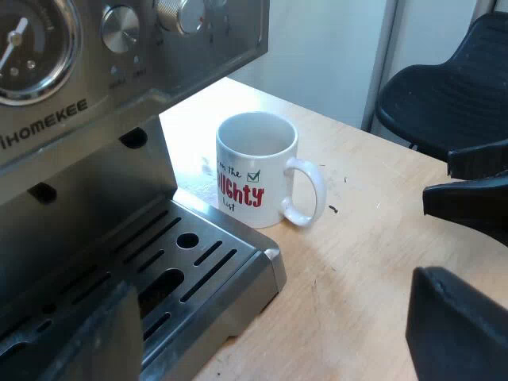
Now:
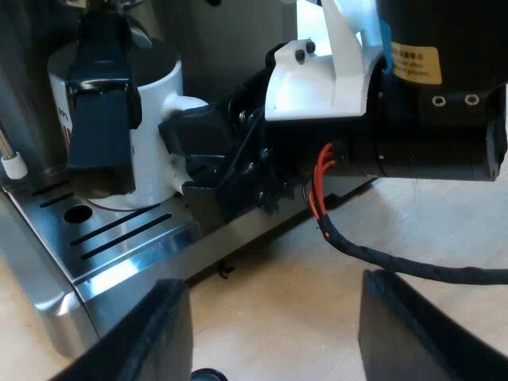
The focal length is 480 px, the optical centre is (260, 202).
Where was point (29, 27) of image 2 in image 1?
out of view
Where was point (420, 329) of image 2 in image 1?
on the gripper
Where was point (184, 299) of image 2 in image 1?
on the gripper
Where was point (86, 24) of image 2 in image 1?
out of view
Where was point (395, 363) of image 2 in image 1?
on the gripper
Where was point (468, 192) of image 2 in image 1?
[366, 290]
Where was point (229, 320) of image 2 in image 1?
out of view
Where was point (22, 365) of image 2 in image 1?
out of view
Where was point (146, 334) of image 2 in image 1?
on the gripper
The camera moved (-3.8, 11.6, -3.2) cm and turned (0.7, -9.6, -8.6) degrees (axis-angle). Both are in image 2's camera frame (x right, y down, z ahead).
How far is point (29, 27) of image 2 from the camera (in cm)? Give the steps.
In image 1: out of view, so can't triangulate
Estimated depth ≈ 29.3 cm
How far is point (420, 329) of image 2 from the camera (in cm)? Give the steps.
In image 1: it moves with the camera, so can't triangulate
Estimated depth ≈ 8.6 cm
